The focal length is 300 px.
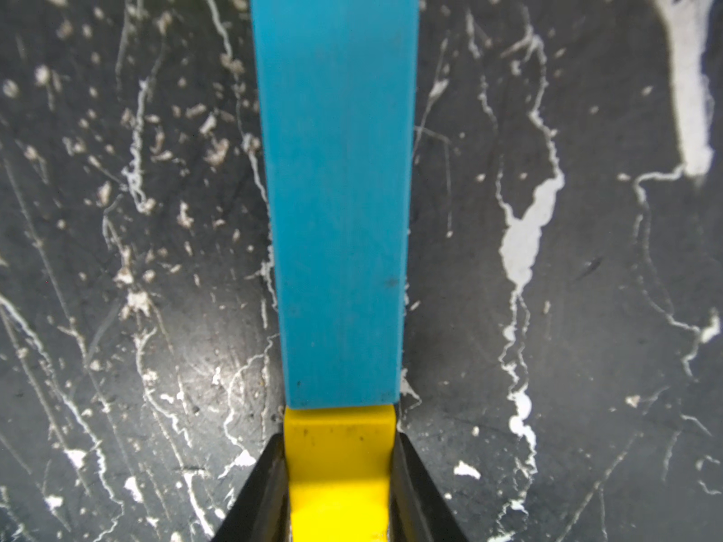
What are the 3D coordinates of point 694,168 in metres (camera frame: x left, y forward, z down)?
(-0.086, 0.086, -0.025)

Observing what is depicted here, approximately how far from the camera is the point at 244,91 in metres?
0.067

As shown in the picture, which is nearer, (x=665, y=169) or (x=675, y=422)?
(x=665, y=169)

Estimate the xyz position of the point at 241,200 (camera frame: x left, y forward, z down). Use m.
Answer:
(0.030, 0.074, -0.016)

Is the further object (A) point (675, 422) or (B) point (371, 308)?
(A) point (675, 422)

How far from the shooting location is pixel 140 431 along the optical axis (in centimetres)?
9.0

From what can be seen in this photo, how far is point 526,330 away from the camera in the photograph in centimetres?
9.5

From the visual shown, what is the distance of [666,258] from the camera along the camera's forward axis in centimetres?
9.3

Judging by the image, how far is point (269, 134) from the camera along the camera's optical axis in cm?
5.7

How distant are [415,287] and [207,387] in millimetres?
68

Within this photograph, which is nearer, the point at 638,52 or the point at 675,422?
the point at 638,52

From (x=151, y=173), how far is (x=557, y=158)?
100 millimetres

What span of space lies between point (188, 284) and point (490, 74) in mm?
89

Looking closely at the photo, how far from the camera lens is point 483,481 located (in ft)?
0.372

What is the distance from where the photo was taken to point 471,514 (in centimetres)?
11.8

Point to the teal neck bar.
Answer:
(336, 212)

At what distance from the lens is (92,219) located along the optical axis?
0.070m

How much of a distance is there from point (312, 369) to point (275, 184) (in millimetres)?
41
